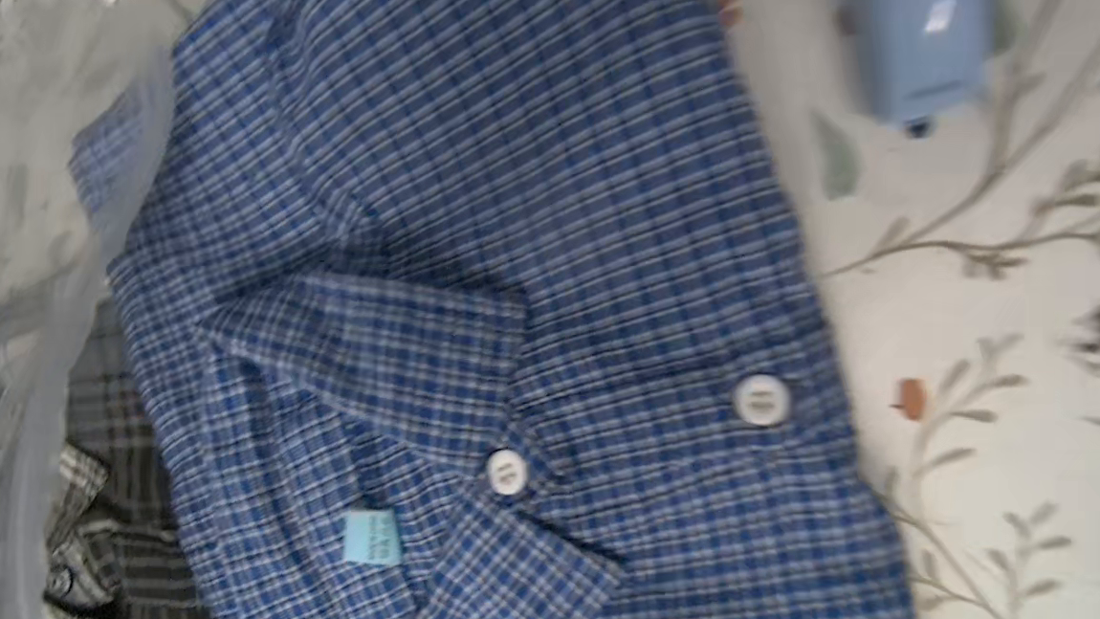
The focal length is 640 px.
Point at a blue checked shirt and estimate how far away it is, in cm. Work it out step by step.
Location: (468, 247)
Endpoints: (181, 531), (823, 323)
Size in the image = √((823 - 181)² + (531 - 323)²) = 675 px
Actual size ≈ 23.0 cm
Depth = focal length × actual size / size in the image = 640 × 23.0 / 675 = 21.8 cm
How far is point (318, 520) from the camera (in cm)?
22.4
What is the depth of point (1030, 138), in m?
0.165
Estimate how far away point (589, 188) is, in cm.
18.5
